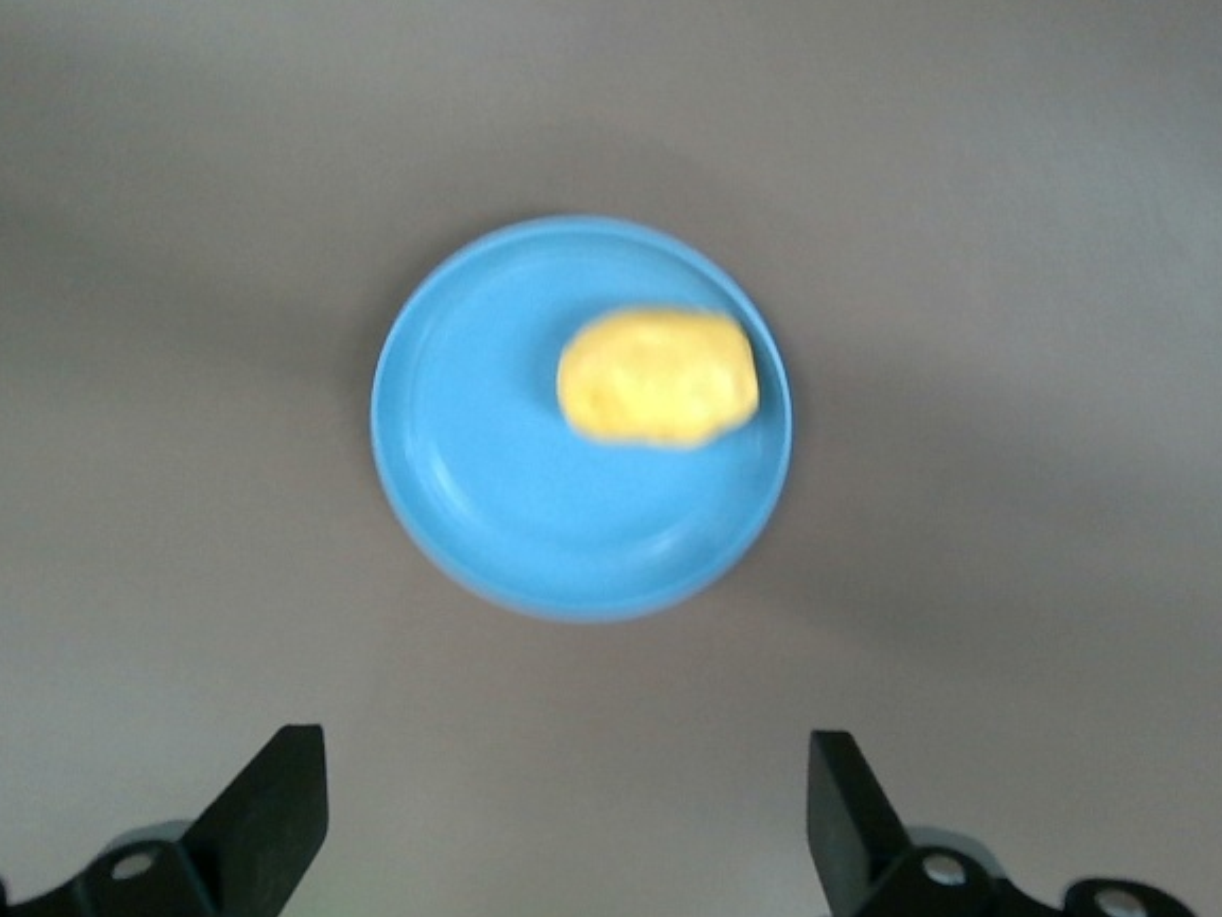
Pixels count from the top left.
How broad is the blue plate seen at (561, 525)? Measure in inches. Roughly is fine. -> 8 inches
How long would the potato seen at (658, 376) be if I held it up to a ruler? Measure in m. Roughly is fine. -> 0.09 meters
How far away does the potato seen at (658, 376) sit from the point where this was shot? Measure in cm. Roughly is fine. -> 35 centimeters
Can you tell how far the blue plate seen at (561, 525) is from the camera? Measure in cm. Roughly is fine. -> 42 centimeters
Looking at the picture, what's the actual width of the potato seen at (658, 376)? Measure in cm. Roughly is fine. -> 6 centimeters
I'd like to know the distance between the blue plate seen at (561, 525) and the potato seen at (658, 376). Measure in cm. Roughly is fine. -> 11 centimeters
